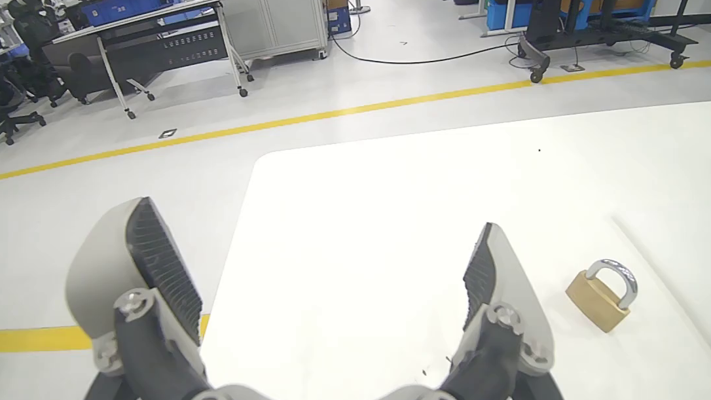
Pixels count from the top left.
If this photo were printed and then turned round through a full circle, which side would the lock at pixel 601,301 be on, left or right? right
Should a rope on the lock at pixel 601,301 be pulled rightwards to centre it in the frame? no
